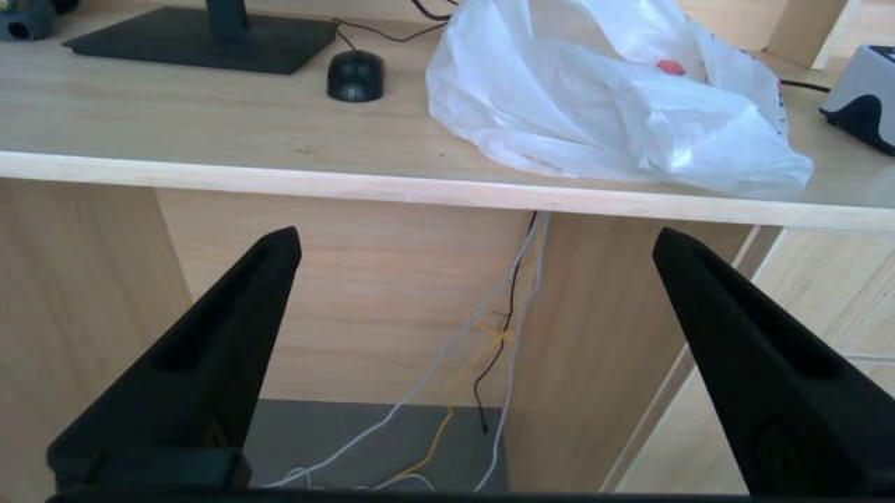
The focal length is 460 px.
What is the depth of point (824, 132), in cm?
41.8
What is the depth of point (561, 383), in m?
0.730
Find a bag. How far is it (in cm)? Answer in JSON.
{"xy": [592, 88], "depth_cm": 26.0}
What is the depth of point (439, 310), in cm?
96.6
